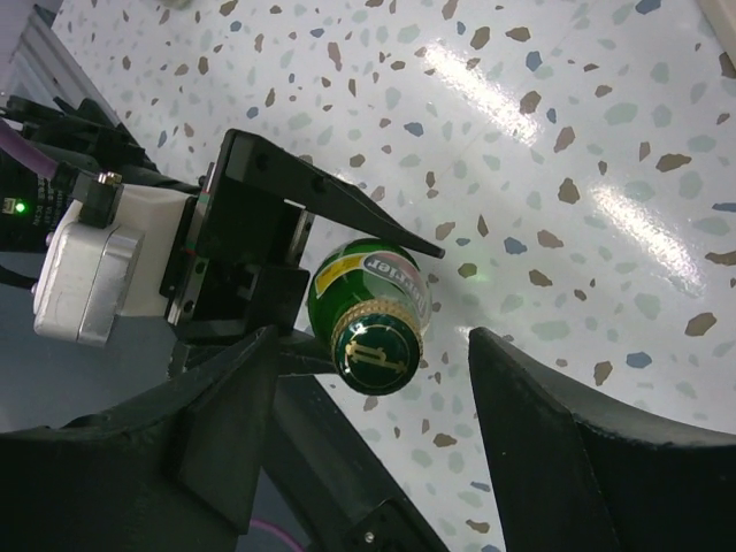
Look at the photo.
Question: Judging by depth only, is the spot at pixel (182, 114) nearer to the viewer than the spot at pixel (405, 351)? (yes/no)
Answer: no

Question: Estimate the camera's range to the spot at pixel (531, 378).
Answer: 9.7 cm

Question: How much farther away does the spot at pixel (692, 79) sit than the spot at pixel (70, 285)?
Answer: 15.4 cm

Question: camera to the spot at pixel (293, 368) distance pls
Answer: 24.1 cm

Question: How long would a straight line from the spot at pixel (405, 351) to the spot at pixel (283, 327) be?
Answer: 15.6 cm

